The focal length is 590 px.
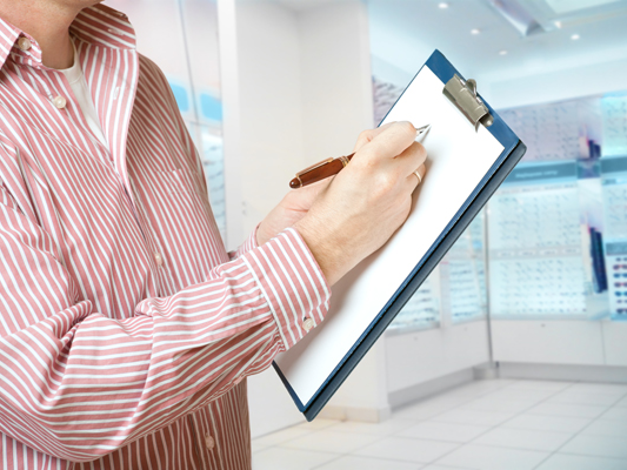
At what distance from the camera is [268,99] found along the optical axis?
4.41 m

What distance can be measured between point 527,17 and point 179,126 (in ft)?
14.6

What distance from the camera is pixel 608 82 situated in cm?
488

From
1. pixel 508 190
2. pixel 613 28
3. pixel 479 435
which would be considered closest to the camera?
pixel 479 435

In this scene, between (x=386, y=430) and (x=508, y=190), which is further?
(x=508, y=190)

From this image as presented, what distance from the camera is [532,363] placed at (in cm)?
549

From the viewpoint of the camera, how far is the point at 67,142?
2.74ft

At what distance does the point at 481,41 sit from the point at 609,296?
8.00 ft

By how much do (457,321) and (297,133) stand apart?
90.9 inches

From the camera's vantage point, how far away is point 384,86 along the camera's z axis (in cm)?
497

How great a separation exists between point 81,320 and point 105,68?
52 cm

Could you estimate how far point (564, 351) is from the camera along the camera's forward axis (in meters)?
5.23

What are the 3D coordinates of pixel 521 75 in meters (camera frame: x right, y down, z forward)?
(1.86, -1.42, 5.25)

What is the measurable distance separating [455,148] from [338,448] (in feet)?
10.4

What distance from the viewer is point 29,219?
68 centimetres

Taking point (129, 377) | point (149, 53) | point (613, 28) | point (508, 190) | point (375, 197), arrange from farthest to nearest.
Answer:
point (508, 190) → point (613, 28) → point (149, 53) → point (375, 197) → point (129, 377)

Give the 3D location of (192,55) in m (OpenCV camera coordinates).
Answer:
(-0.66, -0.97, 3.23)

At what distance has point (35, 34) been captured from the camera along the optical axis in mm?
891

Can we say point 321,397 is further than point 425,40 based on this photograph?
No

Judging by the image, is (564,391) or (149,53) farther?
(564,391)

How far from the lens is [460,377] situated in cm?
551

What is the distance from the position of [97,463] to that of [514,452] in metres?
3.05

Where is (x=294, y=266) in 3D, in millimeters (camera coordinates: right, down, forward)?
(-21, 35, 669)
